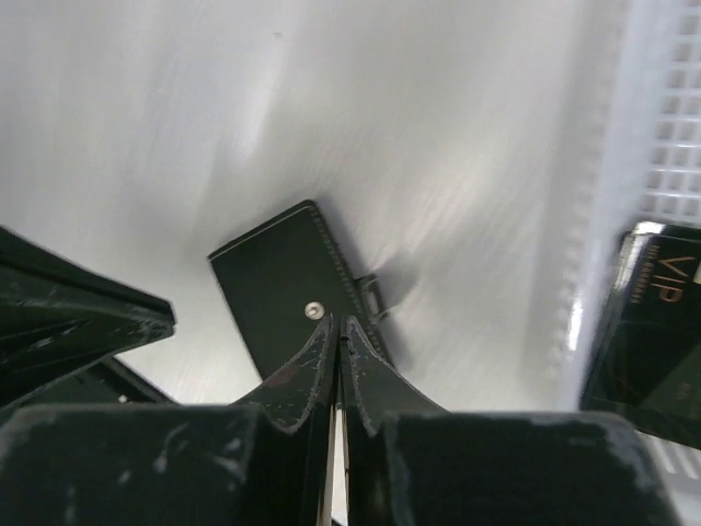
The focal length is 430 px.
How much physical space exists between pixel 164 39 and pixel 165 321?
0.16 m

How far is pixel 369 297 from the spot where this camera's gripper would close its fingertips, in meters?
0.06

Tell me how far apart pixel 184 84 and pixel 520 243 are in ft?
0.66

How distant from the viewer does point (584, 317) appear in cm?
19.1

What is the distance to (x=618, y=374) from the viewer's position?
18.4 centimetres

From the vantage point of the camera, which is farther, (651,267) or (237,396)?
(237,396)

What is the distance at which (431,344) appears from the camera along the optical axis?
0.721 feet

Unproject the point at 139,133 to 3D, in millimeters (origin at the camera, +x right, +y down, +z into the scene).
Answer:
(-127, -81, 257)

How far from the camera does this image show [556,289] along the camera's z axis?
195 millimetres

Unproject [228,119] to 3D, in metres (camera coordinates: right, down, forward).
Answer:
(-0.067, -0.081, 0.235)

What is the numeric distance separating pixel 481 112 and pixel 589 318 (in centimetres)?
10.4

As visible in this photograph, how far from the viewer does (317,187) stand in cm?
22.5

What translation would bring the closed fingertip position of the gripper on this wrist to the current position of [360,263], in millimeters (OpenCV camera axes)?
(9, -22, 75)

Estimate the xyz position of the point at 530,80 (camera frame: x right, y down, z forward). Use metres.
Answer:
(0.078, -0.080, 0.183)

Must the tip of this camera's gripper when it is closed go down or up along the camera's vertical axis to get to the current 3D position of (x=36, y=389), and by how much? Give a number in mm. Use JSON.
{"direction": "down", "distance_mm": 31}

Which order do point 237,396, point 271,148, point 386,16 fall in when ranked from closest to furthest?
point 386,16
point 271,148
point 237,396

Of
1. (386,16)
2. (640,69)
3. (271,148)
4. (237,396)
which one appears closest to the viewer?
(640,69)

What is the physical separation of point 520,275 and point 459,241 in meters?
0.03

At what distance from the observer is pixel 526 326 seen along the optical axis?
20.2 cm

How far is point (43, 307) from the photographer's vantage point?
0.16 meters

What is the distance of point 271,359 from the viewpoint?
9.15 inches

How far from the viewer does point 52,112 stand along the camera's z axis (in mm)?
277

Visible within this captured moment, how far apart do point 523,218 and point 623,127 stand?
5.3 cm

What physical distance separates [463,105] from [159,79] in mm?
174

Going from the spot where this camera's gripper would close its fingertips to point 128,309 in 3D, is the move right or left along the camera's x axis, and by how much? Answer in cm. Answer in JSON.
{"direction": "left", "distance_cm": 9.2}

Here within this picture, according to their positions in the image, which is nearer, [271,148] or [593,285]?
[593,285]
